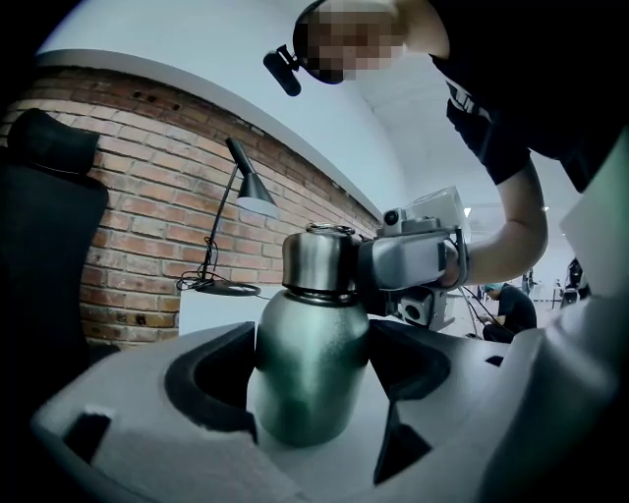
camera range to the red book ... red book not visible
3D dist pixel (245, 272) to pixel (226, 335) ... 553 mm
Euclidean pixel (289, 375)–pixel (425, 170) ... 3528 mm
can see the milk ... no
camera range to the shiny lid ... 78 mm
